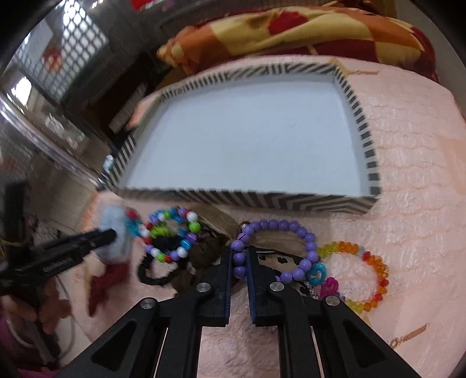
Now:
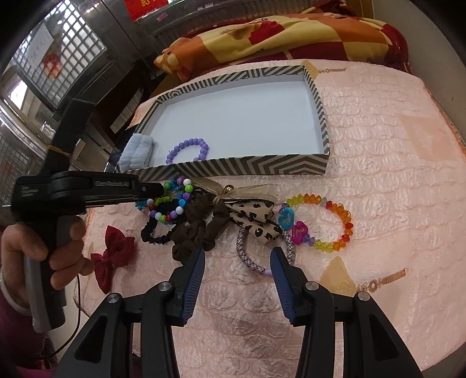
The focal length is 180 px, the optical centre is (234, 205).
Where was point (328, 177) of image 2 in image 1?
[368, 218]
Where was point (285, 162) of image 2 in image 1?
[323, 202]
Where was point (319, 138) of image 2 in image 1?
[361, 166]
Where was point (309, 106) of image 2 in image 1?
[343, 117]
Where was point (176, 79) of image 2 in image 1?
[181, 73]
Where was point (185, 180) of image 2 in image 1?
[189, 214]
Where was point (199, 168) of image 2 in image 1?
[206, 196]
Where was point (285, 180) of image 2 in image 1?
[316, 219]
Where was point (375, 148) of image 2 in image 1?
[416, 178]
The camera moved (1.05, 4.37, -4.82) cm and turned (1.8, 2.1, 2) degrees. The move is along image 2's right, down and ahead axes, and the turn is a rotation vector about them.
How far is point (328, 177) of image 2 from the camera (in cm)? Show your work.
Match in image 1: (368, 218)
Lens distortion: too large to triangulate
Depth by eye ≈ 18.3 cm
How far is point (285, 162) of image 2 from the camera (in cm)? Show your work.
Match in image 1: (323, 202)
Lens distortion: too large to triangulate
Depth by eye ≈ 17.6 cm
